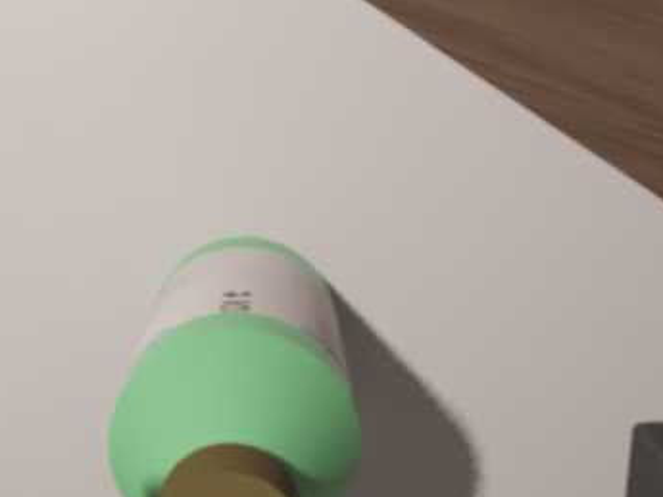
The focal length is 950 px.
Along the camera's viewing axis, point (218, 352) is 8.4 in out.
The 3D distance between point (79, 119) and the bottle seen at (237, 421) comes to 5.3 in.
By my estimate, the bottle seen at (237, 421) is 7.9 in from the camera.
Point (508, 160) and point (218, 352) sit about 5.3 in from each other.
The distance from the camera to point (396, 390) is 12.7 in.
Point (58, 229) sits 11.9 in from the camera.
Seen from the camera, point (481, 198) lies at a depth of 12.2 in.
